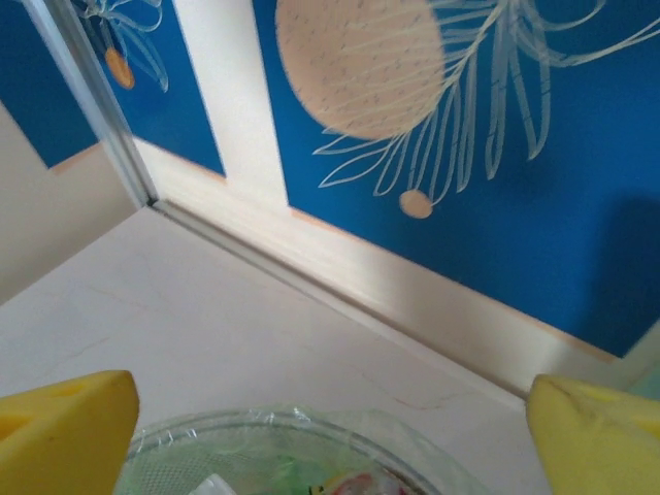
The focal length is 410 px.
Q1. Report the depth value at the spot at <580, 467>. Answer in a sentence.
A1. I'd estimate 7.7 cm.

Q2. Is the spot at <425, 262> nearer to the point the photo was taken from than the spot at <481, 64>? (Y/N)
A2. N

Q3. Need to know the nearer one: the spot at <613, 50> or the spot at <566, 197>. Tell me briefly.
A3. The spot at <613, 50>, I think.

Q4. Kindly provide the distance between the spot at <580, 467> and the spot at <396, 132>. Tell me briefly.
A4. roughly 33.2 cm

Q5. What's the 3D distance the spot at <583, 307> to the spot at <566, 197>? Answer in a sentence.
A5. I'd say 12.0 cm.

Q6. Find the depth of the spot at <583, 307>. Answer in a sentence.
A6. I'd say 36.8 cm.

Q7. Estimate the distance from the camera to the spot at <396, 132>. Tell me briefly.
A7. Close to 37.3 cm.

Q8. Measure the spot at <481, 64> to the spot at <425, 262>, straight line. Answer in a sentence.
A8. I get 23.0 cm.

